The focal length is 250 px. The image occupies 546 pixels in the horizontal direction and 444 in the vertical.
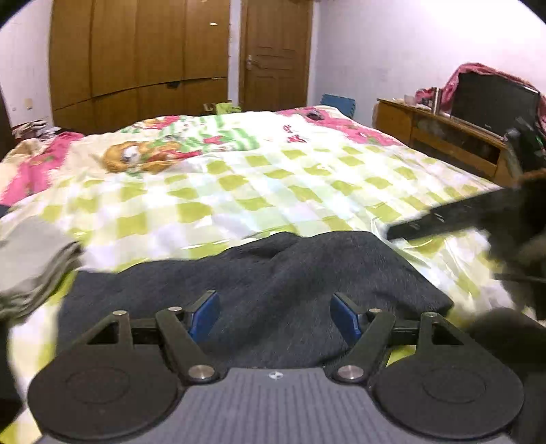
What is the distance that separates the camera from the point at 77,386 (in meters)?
0.04

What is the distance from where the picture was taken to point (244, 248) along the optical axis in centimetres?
29.7

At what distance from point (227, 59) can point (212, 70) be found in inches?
7.03

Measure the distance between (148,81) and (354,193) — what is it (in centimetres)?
206.3

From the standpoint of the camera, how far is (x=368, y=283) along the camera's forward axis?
0.818 ft

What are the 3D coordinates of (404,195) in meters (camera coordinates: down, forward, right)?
(-0.099, 0.528, 0.301)

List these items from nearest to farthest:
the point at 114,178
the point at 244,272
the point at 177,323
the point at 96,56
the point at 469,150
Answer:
1. the point at 177,323
2. the point at 244,272
3. the point at 114,178
4. the point at 469,150
5. the point at 96,56

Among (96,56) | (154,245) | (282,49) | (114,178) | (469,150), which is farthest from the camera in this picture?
(282,49)

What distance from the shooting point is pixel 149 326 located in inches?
3.41

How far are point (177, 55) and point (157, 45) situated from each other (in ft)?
0.67

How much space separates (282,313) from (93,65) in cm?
235.8

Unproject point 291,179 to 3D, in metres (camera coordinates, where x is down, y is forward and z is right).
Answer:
(-0.132, 0.555, 0.039)

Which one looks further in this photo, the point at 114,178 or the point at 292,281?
the point at 114,178

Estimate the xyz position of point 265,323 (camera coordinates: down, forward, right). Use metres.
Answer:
(0.075, 0.219, -0.007)

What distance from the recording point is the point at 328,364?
183mm

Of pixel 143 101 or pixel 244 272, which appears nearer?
pixel 244 272

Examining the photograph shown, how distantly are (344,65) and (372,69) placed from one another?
0.44 meters

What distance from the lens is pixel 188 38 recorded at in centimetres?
158.2

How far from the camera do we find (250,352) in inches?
7.67

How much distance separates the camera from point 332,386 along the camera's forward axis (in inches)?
2.17

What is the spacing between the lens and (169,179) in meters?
0.56

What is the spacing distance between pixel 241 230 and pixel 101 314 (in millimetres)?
236

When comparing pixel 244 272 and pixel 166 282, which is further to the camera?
pixel 244 272
